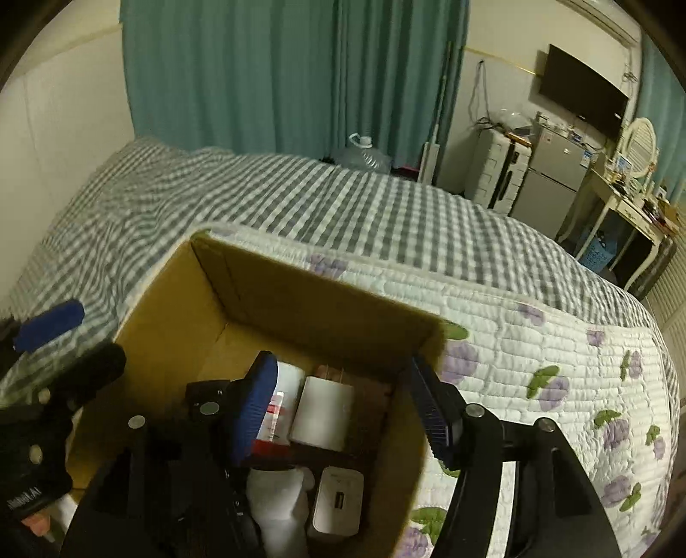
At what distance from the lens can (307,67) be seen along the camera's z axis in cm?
121.4

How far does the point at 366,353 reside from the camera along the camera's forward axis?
203 mm

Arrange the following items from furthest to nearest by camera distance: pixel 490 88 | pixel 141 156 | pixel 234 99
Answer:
pixel 490 88 > pixel 234 99 > pixel 141 156

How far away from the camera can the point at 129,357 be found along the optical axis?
0.419ft

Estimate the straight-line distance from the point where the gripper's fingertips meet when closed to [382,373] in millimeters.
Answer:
103

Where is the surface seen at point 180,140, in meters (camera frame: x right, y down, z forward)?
(-0.632, -0.575, 0.769)

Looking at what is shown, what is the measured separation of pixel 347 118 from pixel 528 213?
1504 millimetres

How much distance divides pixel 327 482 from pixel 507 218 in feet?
1.40

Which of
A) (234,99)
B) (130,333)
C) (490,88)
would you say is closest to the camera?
(130,333)

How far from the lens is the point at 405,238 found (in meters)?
0.29

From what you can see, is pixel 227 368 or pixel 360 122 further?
pixel 360 122

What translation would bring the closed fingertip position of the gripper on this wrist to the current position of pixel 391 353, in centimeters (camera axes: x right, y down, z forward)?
(3.5, 1.2, 6.0)

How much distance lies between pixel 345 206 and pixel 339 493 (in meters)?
0.32

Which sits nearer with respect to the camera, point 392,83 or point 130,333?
point 130,333

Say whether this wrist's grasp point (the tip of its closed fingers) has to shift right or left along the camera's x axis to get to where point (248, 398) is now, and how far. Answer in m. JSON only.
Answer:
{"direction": "left", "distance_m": 0.033}

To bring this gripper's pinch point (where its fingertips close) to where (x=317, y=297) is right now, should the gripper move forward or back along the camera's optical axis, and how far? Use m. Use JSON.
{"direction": "forward", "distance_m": 0.042}

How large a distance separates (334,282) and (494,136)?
1.55m

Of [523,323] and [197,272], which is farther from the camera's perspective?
[523,323]

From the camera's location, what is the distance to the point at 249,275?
0.18 m

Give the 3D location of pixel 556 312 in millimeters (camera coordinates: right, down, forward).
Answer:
(244, 27, 229)

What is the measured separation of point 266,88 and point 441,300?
1357mm

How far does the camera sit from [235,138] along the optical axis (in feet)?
3.35

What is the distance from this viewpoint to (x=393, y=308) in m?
0.15

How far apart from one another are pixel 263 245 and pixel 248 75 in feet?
3.77

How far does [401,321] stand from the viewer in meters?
0.16

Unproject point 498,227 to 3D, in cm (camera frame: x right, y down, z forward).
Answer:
(22.2, -8.6, 32.3)

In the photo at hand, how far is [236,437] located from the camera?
66 millimetres
